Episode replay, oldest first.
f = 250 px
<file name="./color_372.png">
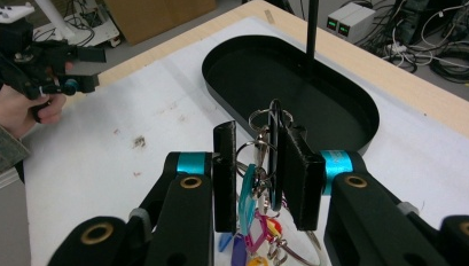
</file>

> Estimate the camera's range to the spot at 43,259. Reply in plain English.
The spot at 43,259 appears at a camera distance of 287 mm.
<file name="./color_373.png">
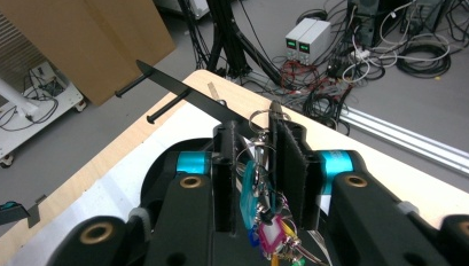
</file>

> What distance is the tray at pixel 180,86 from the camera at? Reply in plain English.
From the lens, the tray at pixel 180,86 is about 223 mm away.
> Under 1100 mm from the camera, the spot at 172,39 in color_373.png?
No
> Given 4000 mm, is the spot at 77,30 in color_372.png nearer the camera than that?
Yes
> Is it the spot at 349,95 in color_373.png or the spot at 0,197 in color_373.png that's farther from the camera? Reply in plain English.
Comparing how far the spot at 349,95 in color_373.png and the spot at 0,197 in color_373.png are from the camera, the farther is the spot at 0,197 in color_373.png.
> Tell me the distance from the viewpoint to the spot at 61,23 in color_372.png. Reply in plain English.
From the lens, the spot at 61,23 in color_372.png is about 1757 mm away.
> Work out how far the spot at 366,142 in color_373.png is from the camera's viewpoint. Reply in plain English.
The spot at 366,142 in color_373.png appears at a camera distance of 1090 mm.
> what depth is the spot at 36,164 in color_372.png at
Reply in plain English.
The distance from the camera to the spot at 36,164 in color_372.png is 380 mm.
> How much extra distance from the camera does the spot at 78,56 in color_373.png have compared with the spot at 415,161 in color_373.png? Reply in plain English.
Relative to the camera, the spot at 78,56 in color_373.png is deeper than the spot at 415,161 in color_373.png by 525 mm.
